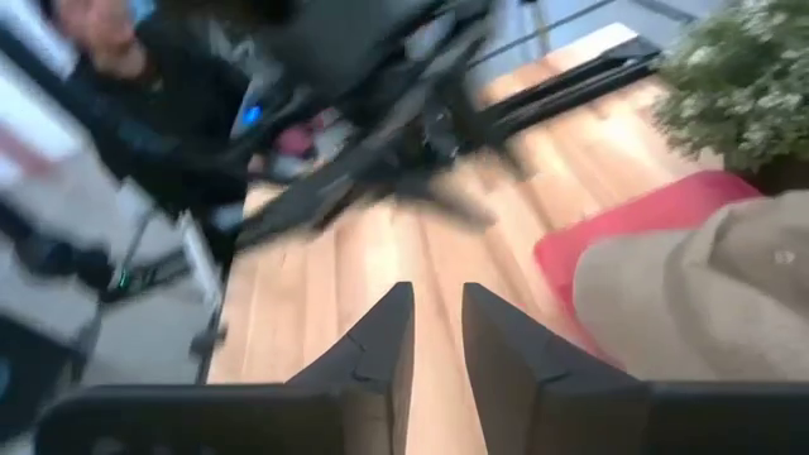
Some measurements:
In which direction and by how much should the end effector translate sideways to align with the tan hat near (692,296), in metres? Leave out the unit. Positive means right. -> 0.180
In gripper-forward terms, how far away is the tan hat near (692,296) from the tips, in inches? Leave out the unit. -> 5.5
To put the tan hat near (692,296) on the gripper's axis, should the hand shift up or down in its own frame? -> down
